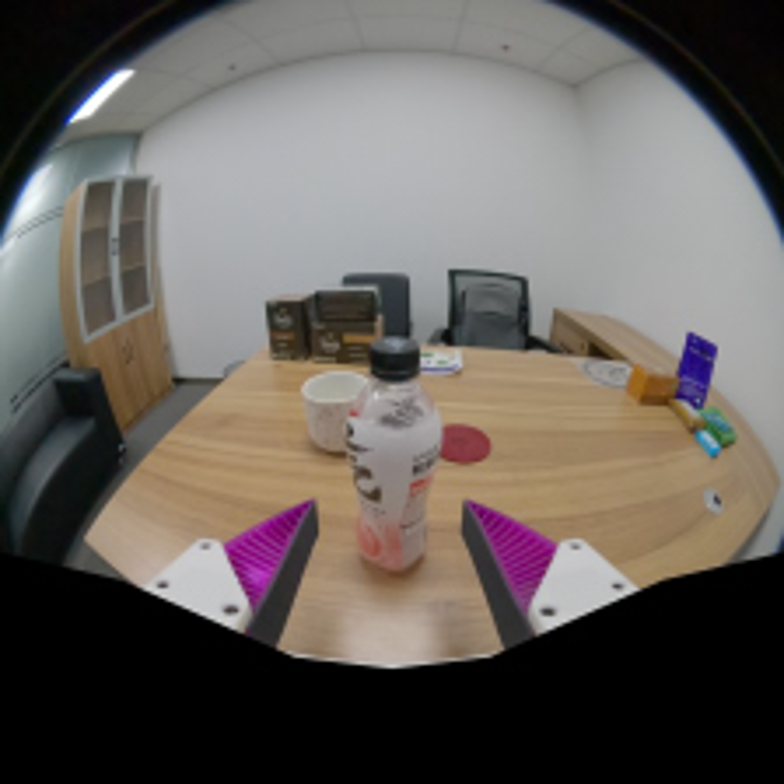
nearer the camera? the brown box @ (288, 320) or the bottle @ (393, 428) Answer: the bottle
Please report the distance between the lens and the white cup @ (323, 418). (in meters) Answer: approximately 0.372 m
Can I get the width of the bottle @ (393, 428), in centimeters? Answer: approximately 5.8 cm
